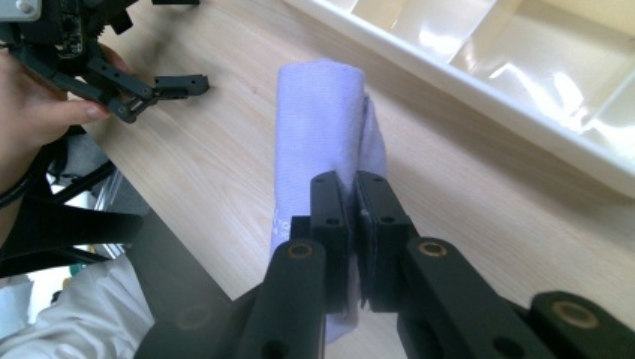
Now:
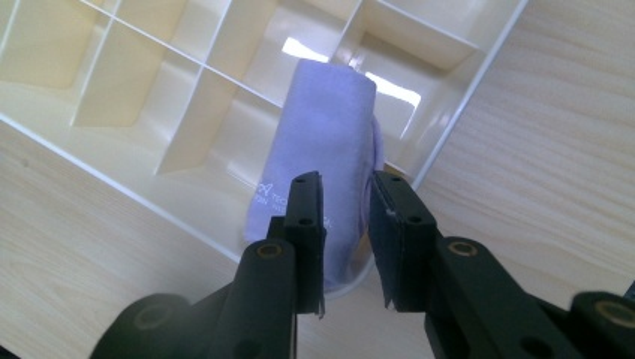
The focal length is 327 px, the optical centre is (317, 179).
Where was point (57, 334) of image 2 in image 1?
[251, 264]
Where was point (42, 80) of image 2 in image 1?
out of view
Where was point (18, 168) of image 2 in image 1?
[248, 95]
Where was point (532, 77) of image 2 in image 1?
out of view
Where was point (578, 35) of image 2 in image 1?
out of view
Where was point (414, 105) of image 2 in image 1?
out of view
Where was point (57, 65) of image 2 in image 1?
out of view
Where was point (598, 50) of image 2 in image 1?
out of view
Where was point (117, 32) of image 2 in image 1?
out of view
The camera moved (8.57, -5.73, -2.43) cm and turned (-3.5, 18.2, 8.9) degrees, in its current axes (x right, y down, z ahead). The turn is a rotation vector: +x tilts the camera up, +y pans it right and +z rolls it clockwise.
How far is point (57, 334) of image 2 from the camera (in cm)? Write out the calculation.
Match in image 1: (251, 264)
Lens distortion: small
Corrected for the turn = (251, 264) rotated by (3.5, -18.2, -8.9) degrees = (149, 270)
Parallax in x = 149 − 57 = 92 px
Pixels from centre = 149 − 317 = -168 px
Depth = (focal length × move right − pixels from centre × move ahead) / parallax = (327 × 8.57 − (-168) × (-2.43)) / 92 = (2802.39 − 408.24) / 92 = 2394.15 / 92 = 26.0 cm
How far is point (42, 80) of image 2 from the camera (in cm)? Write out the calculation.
Match in image 1: out of view, so can't triangulate
Depth ≈ 21.1 cm
